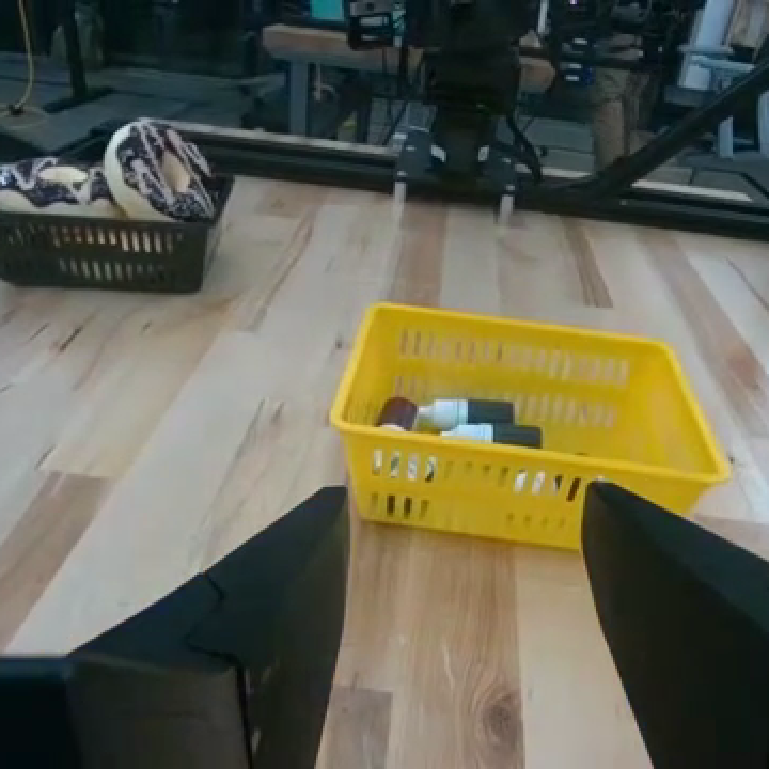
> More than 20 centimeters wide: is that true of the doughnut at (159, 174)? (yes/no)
No
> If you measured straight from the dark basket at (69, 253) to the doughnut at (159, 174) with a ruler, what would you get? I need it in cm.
7.8 centimeters
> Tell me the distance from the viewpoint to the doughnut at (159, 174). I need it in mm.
454 millimeters
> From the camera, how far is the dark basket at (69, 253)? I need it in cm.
44.7 centimeters
